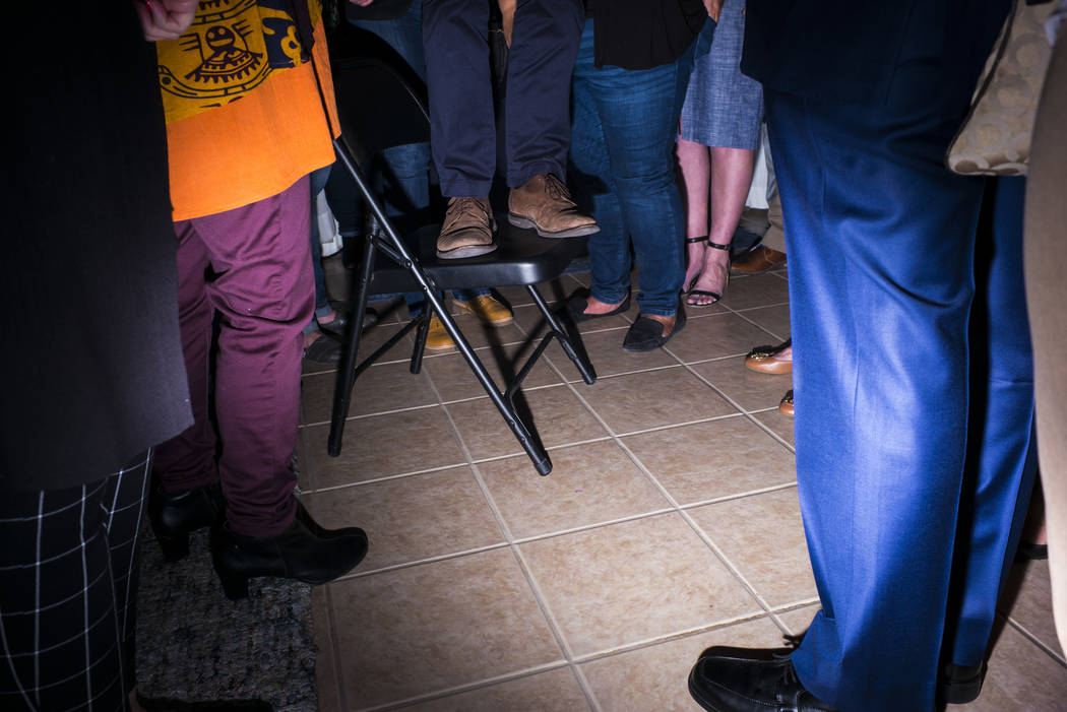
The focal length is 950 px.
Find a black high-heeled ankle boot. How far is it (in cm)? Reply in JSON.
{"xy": [286, 555], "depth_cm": 159.6}
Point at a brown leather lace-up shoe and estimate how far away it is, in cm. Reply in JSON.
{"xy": [548, 209], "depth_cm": 197.0}
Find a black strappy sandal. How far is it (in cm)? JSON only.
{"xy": [697, 277], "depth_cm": 289.8}
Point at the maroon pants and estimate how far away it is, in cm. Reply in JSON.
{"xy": [248, 357], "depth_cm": 147.3}
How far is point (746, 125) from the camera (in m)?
2.73
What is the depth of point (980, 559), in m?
1.30
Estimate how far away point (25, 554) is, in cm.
98.4
